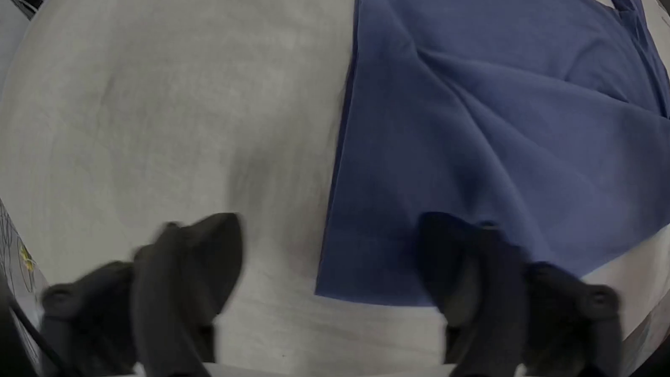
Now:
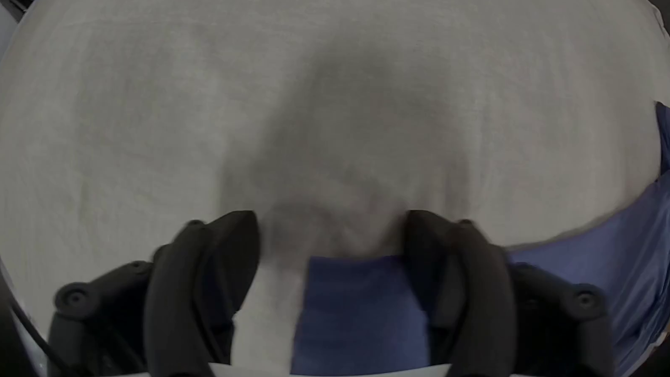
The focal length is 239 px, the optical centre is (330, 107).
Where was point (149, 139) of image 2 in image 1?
[173, 27]
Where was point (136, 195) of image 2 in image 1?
[158, 61]
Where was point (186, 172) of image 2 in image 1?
[198, 35]
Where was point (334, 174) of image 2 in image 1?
[294, 17]
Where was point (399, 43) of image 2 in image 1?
out of view
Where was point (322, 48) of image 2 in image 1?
out of view
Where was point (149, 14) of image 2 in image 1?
out of view
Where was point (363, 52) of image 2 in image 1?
out of view
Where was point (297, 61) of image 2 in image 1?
out of view
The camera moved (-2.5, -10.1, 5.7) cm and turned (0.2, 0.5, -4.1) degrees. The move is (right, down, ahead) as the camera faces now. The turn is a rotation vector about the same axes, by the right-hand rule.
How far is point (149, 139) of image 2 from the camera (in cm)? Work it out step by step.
Match in image 1: (173, 27)
Lens distortion: too large to triangulate
Estimated depth ≈ 11.9 cm
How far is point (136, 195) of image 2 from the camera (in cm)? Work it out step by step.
Match in image 1: (158, 61)
Lens distortion: too large to triangulate
Estimated depth ≈ 10.6 cm
